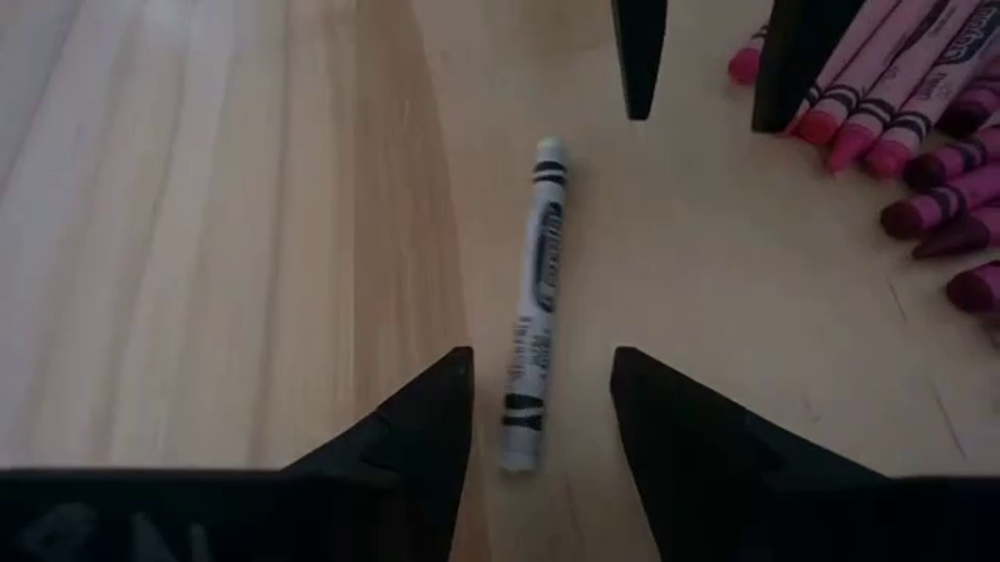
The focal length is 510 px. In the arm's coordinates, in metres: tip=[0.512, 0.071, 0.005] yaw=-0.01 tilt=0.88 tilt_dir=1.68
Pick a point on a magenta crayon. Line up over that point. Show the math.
Magenta crayon: at (974, 288)
Spot straight below the gripper: (550, 373)
Error right in the image ≈ 0.087 m
Error up in the image ≈ 0.012 m
Image right, in the arm's axes = (cos(yaw), sin(yaw)) = (cos(-0.01), sin(-0.01)) = (1.000, -0.010)
Image up, in the arm's axes = (-sin(yaw), cos(yaw)) = (0.010, 1.000)
Move = error right × image right + error up × image up = 0.087 × (1.000, -0.010) + 0.012 × (0.010, 1.000) = (0.087, 0.011) m
Target = tip + move = (0.512, 0.071) + (0.087, 0.011) = (0.599, 0.082) m
Length of the move = √(0.087² + 0.011²) = 0.088 m
Already lined up (within 0.02 m)? 0.088 ≥ 0.02, so no
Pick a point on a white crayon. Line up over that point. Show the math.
White crayon: at (542, 239)
Spot straight below the gripper: (550, 373)
Error right in the image ≈ 0.001 m
Error up in the image ≈ 0.030 m
Image right, in the arm's axes = (cos(yaw), sin(yaw)) = (cos(-0.01), sin(-0.01)) = (1.000, -0.010)
Image up, in the arm's axes = (-sin(yaw), cos(yaw)) = (0.010, 1.000)
Move = error right × image right + error up × image up = 0.001 × (1.000, -0.010) + 0.030 × (0.010, 1.000) = (0.001, 0.030) m
Target = tip + move = (0.512, 0.071) + (0.001, 0.030) = (0.513, 0.101) m
Length of the move = √(0.001² + 0.030²) = 0.030 m
Already lined up (within 0.02 m)? 0.030 ≥ 0.02, so no
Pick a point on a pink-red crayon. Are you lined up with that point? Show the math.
Pink-red crayon: at (946, 202)
Spot straight below the gripper: (550, 373)
Error right in the image ≈ 0.089 m
Error up in the image ≈ 0.031 m
Image right, in the arm's axes = (cos(yaw), sin(yaw)) = (cos(-0.01), sin(-0.01)) = (1.000, -0.010)
Image up, in the arm's axes = (-sin(yaw), cos(yaw)) = (0.010, 1.000)
Move = error right × image right + error up × image up = 0.089 × (1.000, -0.010) + 0.031 × (0.010, 1.000) = (0.089, 0.030) m
Target = tip + move = (0.512, 0.071) + (0.089, 0.030) = (0.601, 0.101) m
Length of the move = √(0.089² + 0.030²) = 0.094 m
Lined up (within 0.02 m)? 0.094 ≥ 0.02, so no
